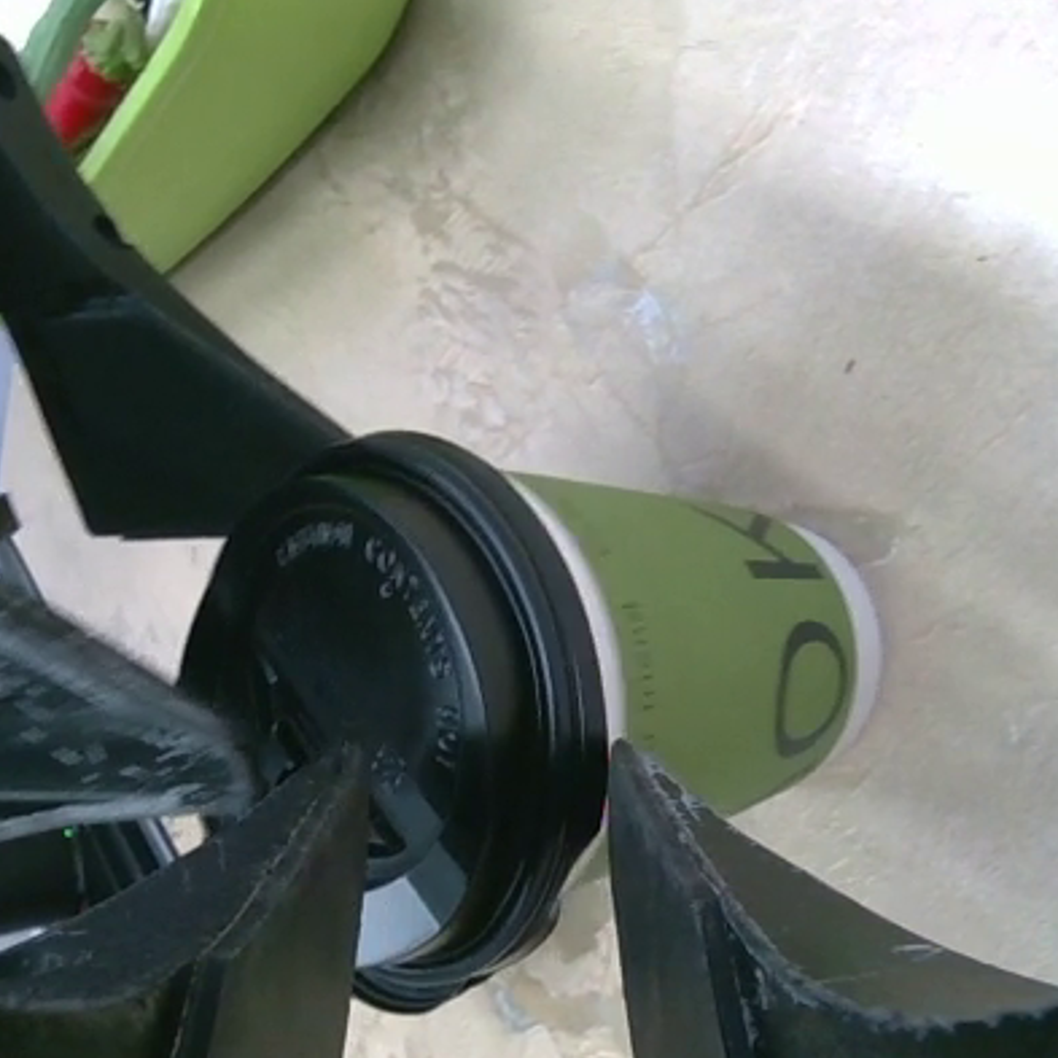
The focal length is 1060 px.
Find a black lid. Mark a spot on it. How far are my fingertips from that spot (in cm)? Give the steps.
Where the fingertips would meet: pixel (482, 766), depth ~ 14.9 cm
Black lid: pixel (391, 609), depth ~ 15.1 cm
Ahead = object depth - fingertip depth = 15.1 - 14.9 = 0.2 cm
Right of the fingertips ~ -1.3 cm
Down from the fingertips ~ -2.2 cm
Straight-line distance = sqrt(ahead**2 + right**2 + down**2) = sqrt(0.2**2 + (-1.3)**2 + (-2.2)**2) = 2.6 cm
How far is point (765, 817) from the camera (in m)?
0.255
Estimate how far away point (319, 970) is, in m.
0.111
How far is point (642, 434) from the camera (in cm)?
27.6
